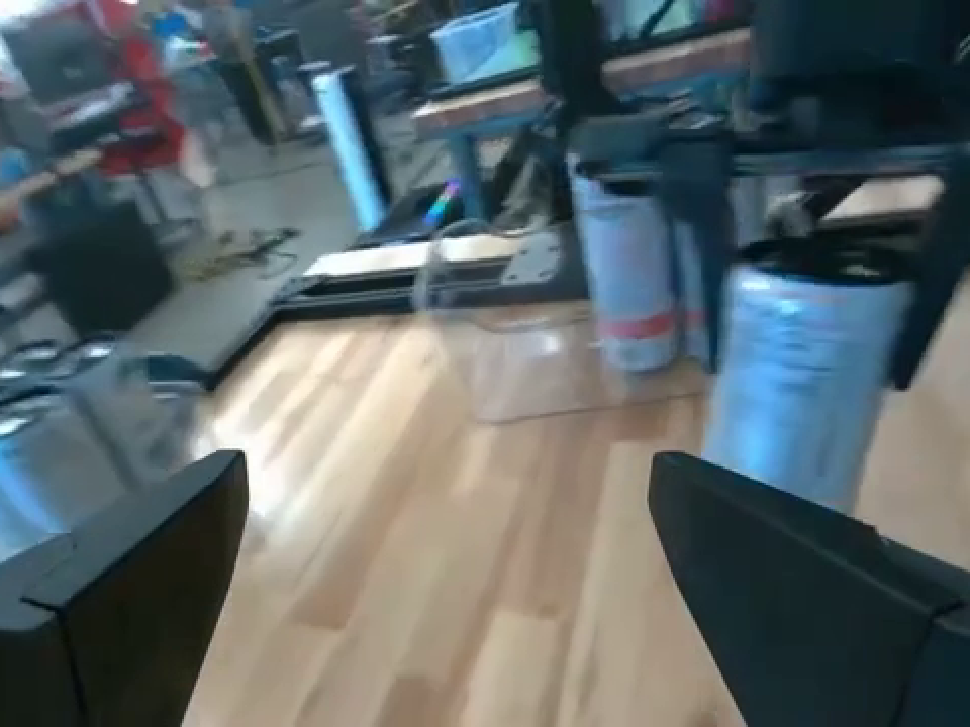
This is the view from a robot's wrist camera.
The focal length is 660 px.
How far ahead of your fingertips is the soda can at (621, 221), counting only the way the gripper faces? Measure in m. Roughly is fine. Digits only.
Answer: 0.35
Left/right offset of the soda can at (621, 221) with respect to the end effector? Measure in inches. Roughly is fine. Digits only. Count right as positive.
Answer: 5
